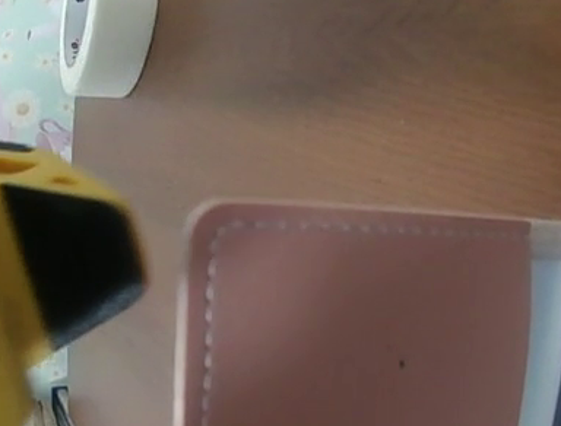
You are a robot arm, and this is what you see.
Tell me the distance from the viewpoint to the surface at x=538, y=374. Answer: 10.9 cm
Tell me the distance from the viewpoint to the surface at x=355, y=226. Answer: 8.3 cm
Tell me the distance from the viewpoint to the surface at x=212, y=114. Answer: 26.1 cm
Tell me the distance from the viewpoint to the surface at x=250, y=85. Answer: 23.1 cm
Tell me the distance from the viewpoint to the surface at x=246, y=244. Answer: 7.7 cm
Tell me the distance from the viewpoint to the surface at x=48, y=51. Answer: 56.7 cm
